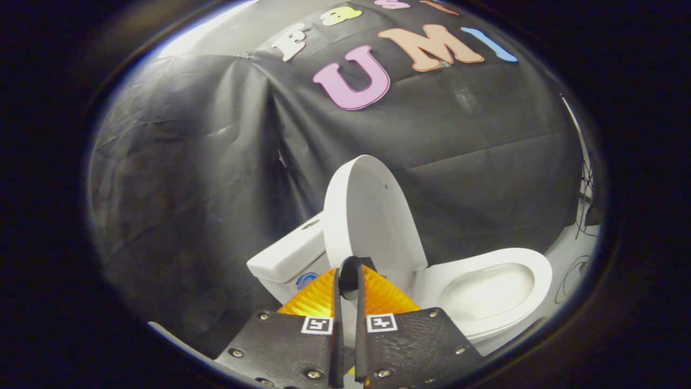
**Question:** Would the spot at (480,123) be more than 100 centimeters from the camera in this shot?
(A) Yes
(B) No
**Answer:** B

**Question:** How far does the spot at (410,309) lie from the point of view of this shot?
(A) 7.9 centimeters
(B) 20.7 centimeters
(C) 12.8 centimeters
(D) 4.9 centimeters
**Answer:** A

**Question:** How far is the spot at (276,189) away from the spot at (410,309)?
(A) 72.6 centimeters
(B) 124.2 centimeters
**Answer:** A

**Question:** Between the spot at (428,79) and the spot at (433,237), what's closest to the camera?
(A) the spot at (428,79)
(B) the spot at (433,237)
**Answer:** A

